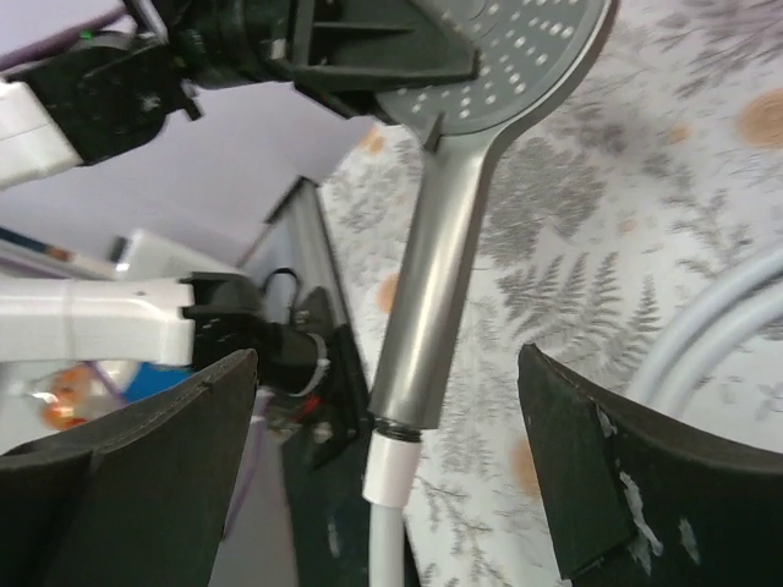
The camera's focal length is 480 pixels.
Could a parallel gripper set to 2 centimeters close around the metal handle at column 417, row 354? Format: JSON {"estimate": false}
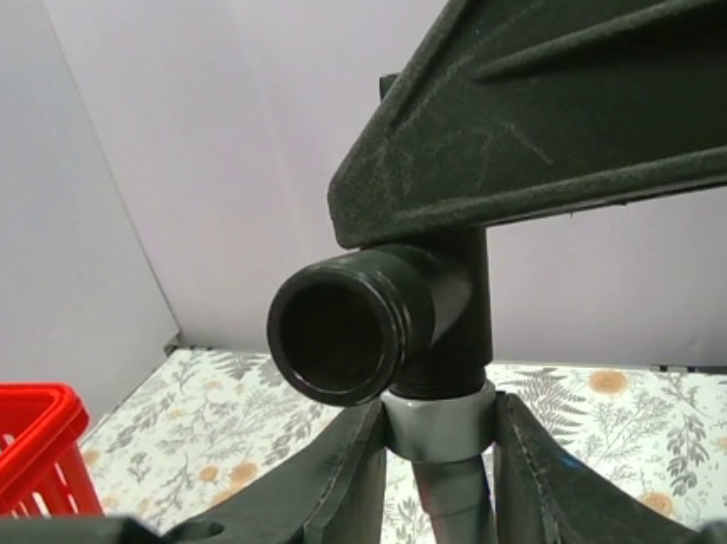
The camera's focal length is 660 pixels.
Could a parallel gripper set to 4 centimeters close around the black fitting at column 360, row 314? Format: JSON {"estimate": true}
